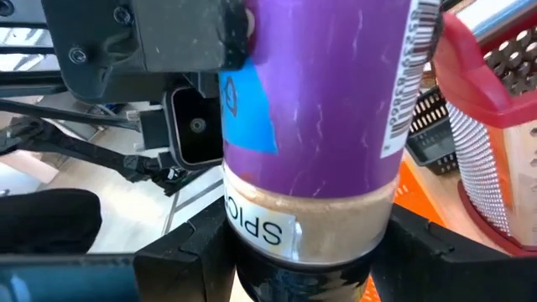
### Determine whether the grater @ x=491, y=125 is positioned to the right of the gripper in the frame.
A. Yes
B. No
A.

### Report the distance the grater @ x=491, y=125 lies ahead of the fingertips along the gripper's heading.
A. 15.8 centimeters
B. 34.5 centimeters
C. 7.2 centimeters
C.

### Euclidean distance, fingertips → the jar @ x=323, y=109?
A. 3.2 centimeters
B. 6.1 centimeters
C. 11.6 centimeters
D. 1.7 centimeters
B.

